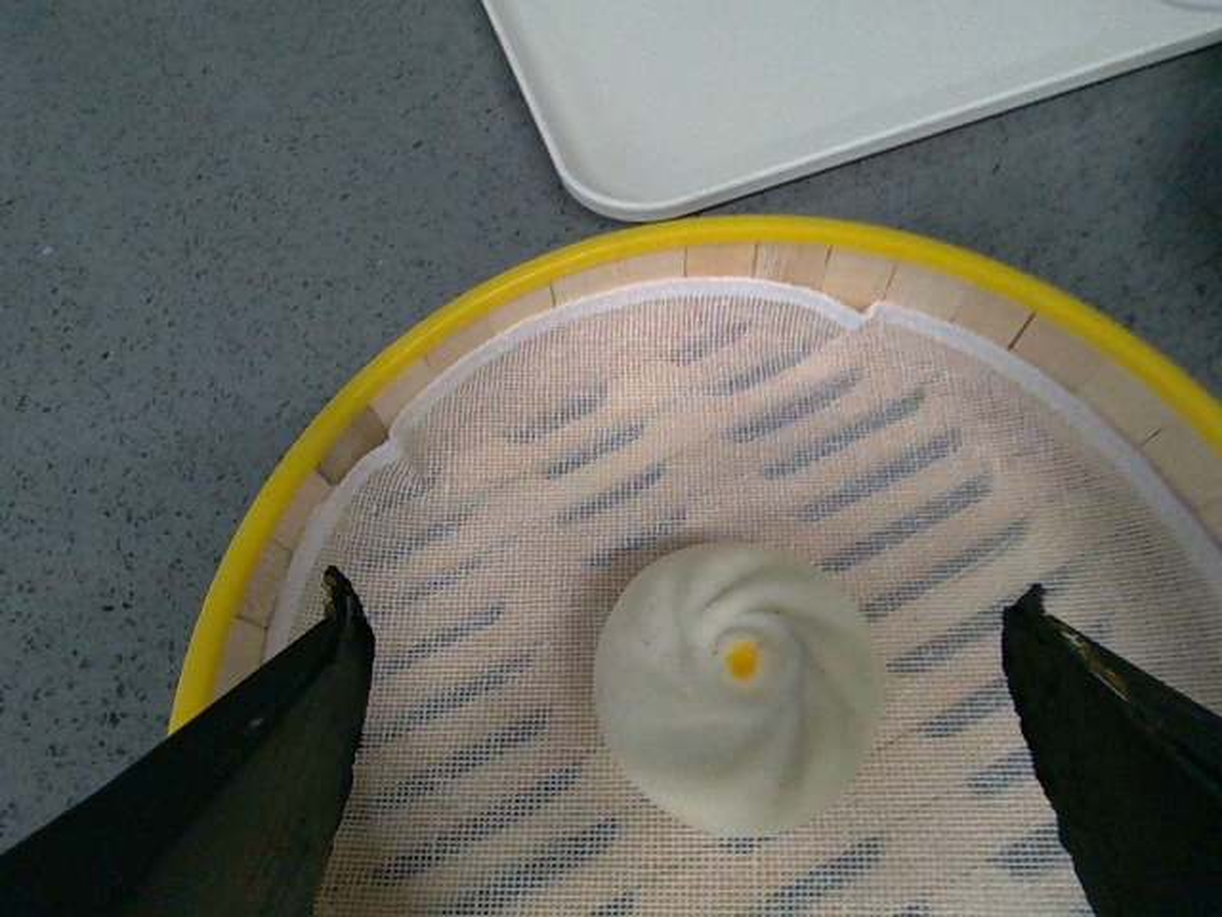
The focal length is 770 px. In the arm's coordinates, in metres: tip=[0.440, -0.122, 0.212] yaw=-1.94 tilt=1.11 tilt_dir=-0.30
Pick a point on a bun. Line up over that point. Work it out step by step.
Bun: pixel (739, 684)
Spot straight below the gripper: (685, 718)
Gap right in the image ≈ 0.010 m
Gap up in the image ≈ 0.005 m
Image right, in the arm's axes = (cos(yaw), sin(yaw)) = (cos(-1.94), sin(-1.94)) = (-0.361, -0.933)
Image up, in the arm's axes = (-sin(yaw), cos(yaw)) = (0.933, -0.361)
Move = gap right × image right + gap up × image up = 0.010 × (-0.361, -0.933) + 0.005 × (0.933, -0.361) = (0.001, -0.011) m
Goal = tip + move = (0.440, -0.122) + (0.001, -0.011) = (0.441, -0.133) m
Length of the move = √(0.001² + (-0.011)²) = 0.011 m
Lined up to begin with (within 0.02 m)? 0.011 < 0.02, so yes
